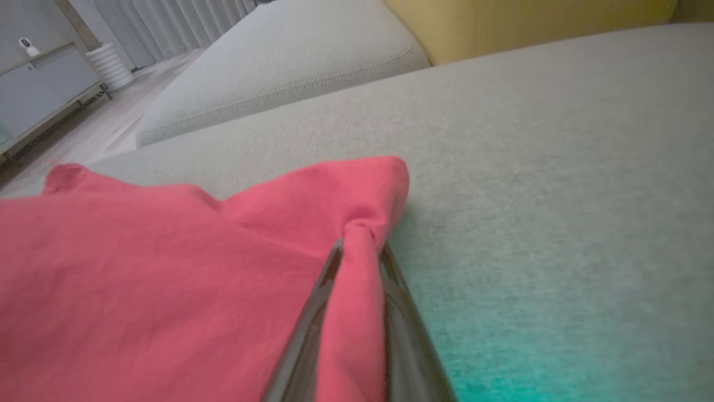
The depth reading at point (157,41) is 300.4 cm.
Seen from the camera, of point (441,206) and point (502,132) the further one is point (502,132).
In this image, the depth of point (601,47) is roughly 21.7 cm.
